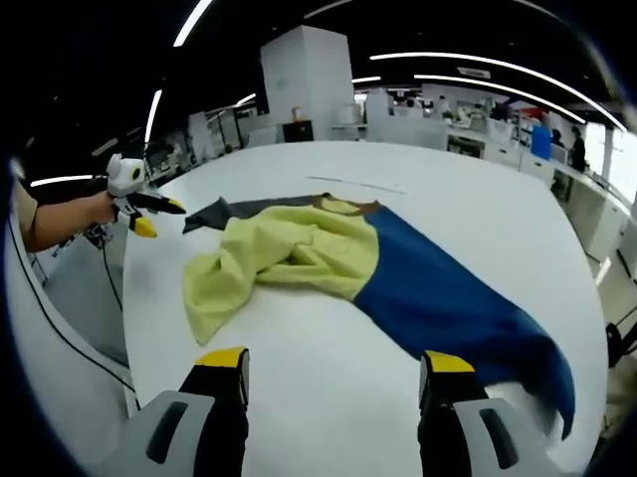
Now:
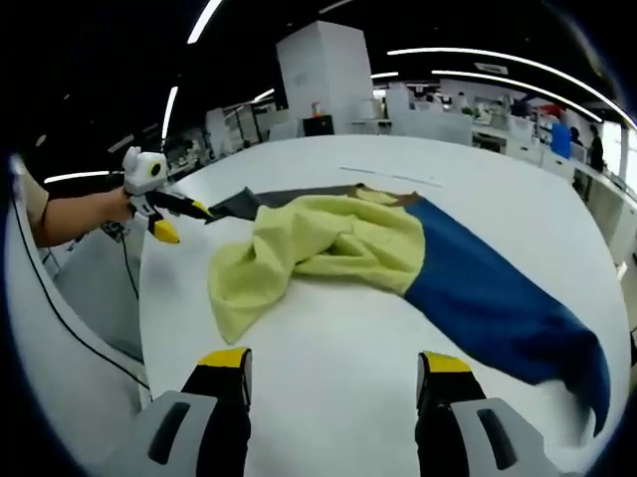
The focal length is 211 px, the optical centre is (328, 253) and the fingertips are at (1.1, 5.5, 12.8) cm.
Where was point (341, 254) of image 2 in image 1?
[298, 264]
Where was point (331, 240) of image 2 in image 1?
[289, 251]
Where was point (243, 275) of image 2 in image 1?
[212, 283]
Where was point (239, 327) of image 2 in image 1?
[209, 330]
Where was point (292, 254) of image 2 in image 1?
[252, 265]
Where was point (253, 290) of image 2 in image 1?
[220, 296]
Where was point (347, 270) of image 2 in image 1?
[302, 278]
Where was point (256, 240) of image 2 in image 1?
[222, 253]
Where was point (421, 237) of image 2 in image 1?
[376, 245]
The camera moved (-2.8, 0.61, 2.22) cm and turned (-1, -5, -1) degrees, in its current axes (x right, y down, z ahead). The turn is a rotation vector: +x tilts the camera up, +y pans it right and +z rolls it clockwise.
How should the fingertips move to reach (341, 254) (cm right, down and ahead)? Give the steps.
In image 1: (298, 264)
Lens distortion: small
Corrected for the turn = (298, 264) rotated by (1, 5, 1) degrees = (316, 260)
Parallax in x = 316 - 341 = -25 px
Pixels from centre = 316 - 328 = -12 px
Depth = (focal length · move right - pixels from centre · move ahead) / parallax = (211 · (-2.8) - (-12) · 2.22) / (-25) = (-590.8 - (-26.64)) / (-25) = -564.16 / (-25) = 22.6 cm
Right of the camera = (x - centre x) · depth / focal length = (341 - 328) · 22.6 / 211 = 1.4 cm
Down from the camera = (y - centre y) · depth / focal length = (254 - 253) · 22.6 / 211 = 0.1 cm
Offset = (right, down, depth) - fingertips = (1.4, 0.1, 22.6) - (1.1, 5.5, 12.8) = (0.3, -5.4, 9.8) cm
If I closed now, would that point be between the fingertips? no
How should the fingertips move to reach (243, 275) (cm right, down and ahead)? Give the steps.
In image 1: (212, 283)
Lens distortion: too large to triangulate
Estimated depth ≈ 20.7 cm
Right of the camera ≈ -8.9 cm
Down from the camera ≈ 2.3 cm
Offset = (right, down, depth) - fingertips = (-8.9, 2.3, 20.7) - (1.1, 5.5, 12.8) = (-10.0, -3.2, 7.9) cm
If I closed now, would that point be between the fingertips? no
